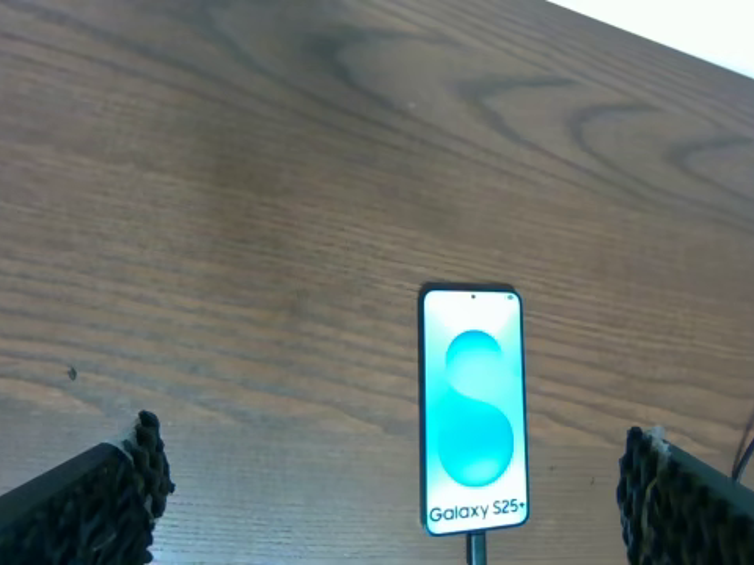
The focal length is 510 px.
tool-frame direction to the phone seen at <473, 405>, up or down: Down.
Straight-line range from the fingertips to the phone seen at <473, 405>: 25 centimeters.
